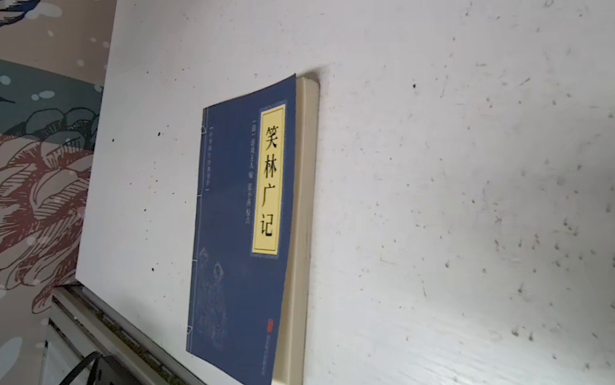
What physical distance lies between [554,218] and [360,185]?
0.362 ft

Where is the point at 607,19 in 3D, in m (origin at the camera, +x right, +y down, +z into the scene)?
(0.122, -0.066, 0.144)

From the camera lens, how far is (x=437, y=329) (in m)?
0.187

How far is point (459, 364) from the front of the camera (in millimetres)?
176

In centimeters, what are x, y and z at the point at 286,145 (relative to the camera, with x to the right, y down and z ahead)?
(-1.0, -2.8, 26.5)

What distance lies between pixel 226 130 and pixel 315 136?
92mm

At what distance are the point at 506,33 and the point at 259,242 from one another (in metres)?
0.188

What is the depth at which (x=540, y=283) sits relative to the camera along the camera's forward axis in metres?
0.152

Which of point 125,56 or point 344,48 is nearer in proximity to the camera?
point 344,48

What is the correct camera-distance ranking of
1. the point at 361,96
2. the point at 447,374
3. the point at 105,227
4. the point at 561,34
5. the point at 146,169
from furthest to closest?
the point at 105,227 → the point at 146,169 → the point at 361,96 → the point at 447,374 → the point at 561,34

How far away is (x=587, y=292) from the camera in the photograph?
0.454 feet

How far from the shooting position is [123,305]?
46.3cm

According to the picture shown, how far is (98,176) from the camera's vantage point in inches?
22.03

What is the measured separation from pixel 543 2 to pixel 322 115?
0.142m

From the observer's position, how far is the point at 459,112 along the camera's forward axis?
19.1 centimetres

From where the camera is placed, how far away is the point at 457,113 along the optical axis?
0.191m

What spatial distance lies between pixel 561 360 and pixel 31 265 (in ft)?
2.178

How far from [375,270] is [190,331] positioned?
186 mm

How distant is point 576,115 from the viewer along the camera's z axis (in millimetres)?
149

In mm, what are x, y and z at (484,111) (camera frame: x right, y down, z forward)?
(85, -36, 180)

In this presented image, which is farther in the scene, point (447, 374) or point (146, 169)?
point (146, 169)

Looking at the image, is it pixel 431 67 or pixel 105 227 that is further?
pixel 105 227

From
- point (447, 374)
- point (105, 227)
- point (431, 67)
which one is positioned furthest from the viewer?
point (105, 227)
